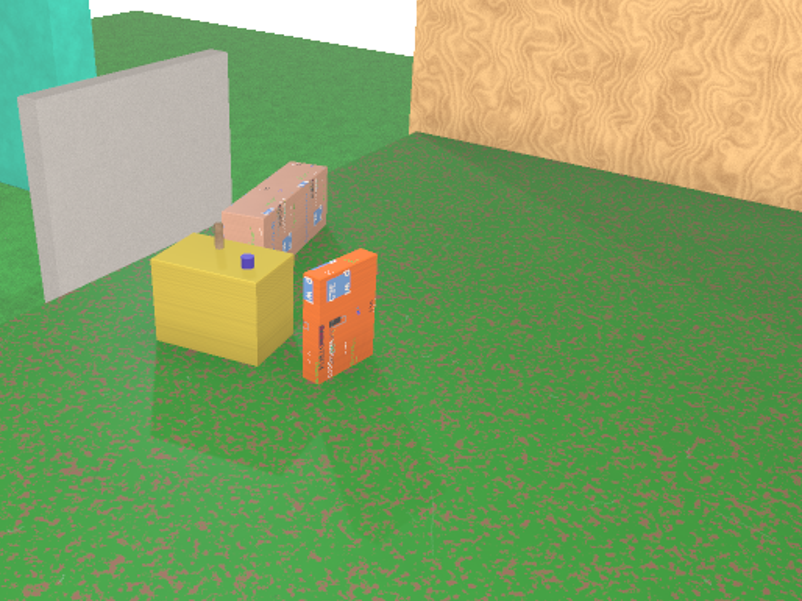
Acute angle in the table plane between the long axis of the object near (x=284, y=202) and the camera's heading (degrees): 15 deg
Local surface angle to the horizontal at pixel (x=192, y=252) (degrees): 0 deg
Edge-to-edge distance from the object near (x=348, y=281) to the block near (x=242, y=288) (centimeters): 3.8 cm
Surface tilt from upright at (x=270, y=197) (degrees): 90 deg
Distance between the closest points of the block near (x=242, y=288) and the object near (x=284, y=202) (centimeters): 6.9 cm
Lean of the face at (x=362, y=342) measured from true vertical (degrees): 0 deg
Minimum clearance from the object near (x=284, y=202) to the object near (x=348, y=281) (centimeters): 14.1 cm
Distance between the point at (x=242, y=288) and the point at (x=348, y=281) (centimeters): 7.9 cm
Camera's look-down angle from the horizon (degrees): 26 deg
